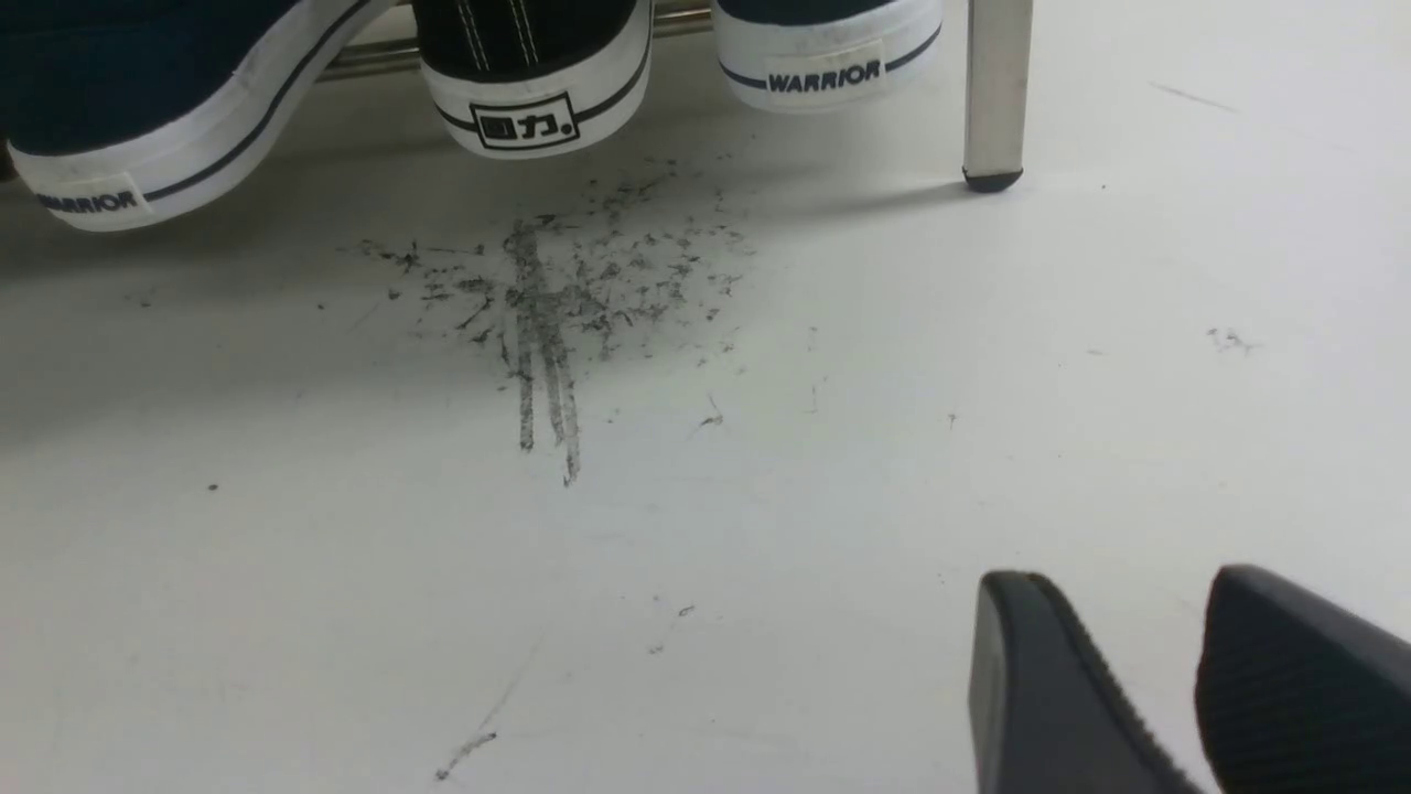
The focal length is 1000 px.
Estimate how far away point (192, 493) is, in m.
0.332
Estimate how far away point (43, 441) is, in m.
0.361
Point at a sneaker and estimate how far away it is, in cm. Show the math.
Location: (536, 67)
Opposite edges: (426, 79), (646, 79)
Size in the image = 646 − 426 = 220 px
Physical size ≈ 6.6 cm
Depth = focal length × physical size ÷ size in the image = 1000 × 6.6 ÷ 220 = 30.0 cm
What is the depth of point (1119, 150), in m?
0.404
